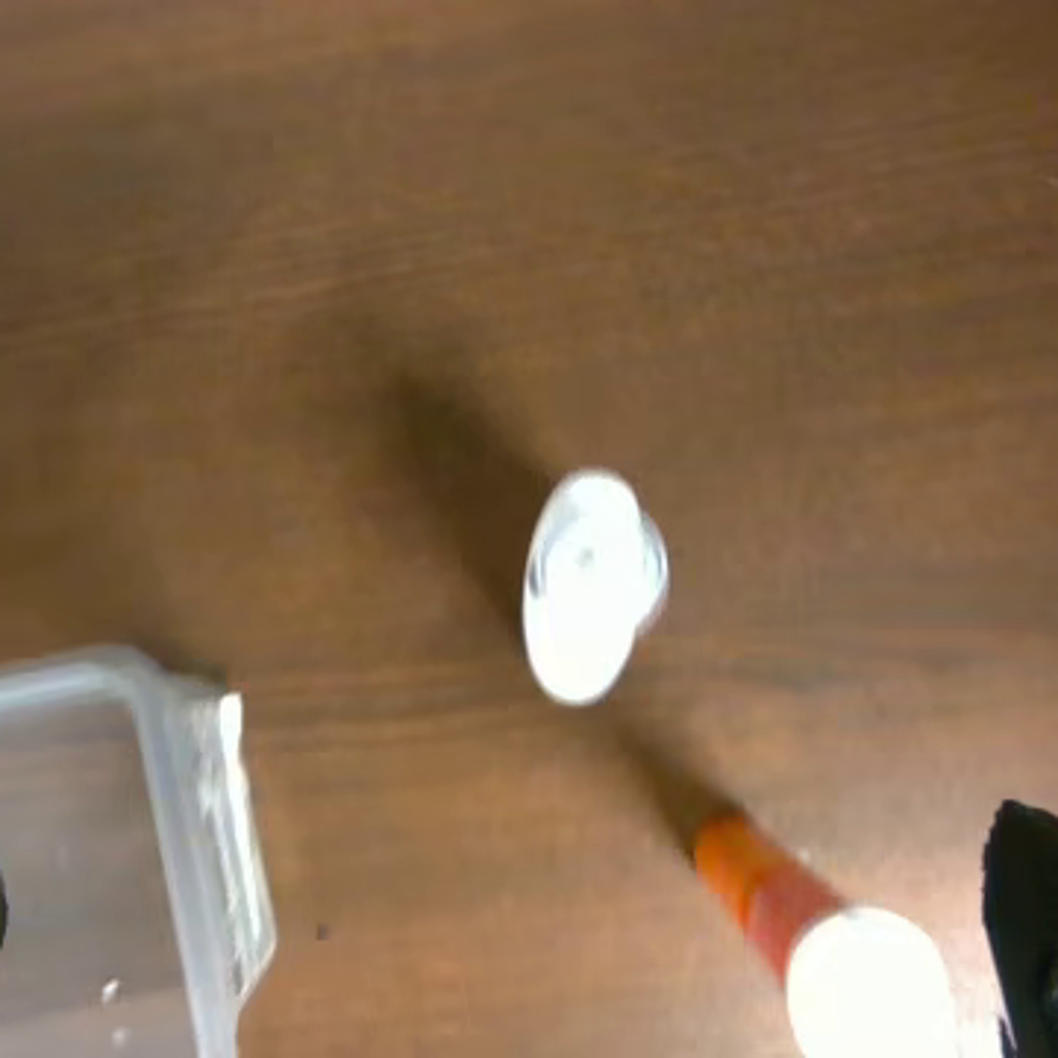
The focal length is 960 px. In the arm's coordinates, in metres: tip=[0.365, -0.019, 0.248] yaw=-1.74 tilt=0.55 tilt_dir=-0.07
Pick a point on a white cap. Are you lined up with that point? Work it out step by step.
White cap: pixel (595, 556)
Going straight down, the gripper lands at: (495, 705)
Gap right in the picture ~ 0.025 m
Gap up in the picture ~ 0.043 m
Picture right, in the arm's axes = (cos(yaw), sin(yaw)) = (cos(-1.74), sin(-1.74)) = (-0.168, -0.986)
Picture up, in the arm's axes = (-sin(yaw), cos(yaw)) = (0.986, -0.168)
Move = gap right * picture right + gap up * picture up = 0.025 * (-0.168, -0.986) + 0.043 * (0.986, -0.168) = (0.038, -0.032) m
New position = tip + move = (0.365, -0.019) + (0.038, -0.032) = (0.403, -0.051) m
Length of the move = sqrt(0.038**2 + (-0.032)**2) = 0.050 m
Lined up (within 0.02 m)? 0.050 >= 0.02, so no
